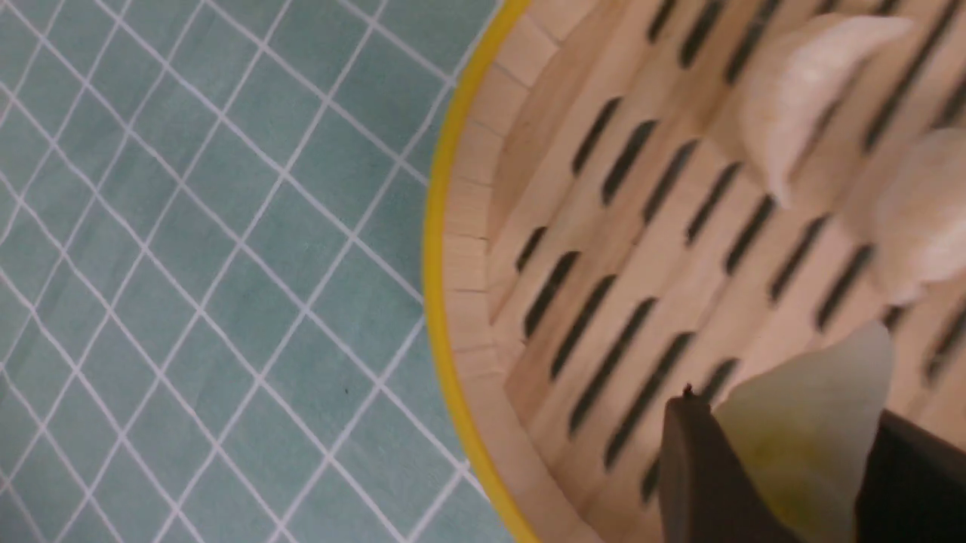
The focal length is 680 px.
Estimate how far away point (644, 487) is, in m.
0.21
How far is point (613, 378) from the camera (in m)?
0.22
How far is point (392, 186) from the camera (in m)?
0.30
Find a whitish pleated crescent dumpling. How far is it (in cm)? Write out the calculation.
Pixel: (921, 208)
Endpoints: (919, 141), (919, 295)
Size in the image = 295 - 141 = 154 px
Physical size ~ 4.2 cm
Distance from the camera = focal length * physical size / size in the image = 680 * 4.2 / 154 = 18.5 cm
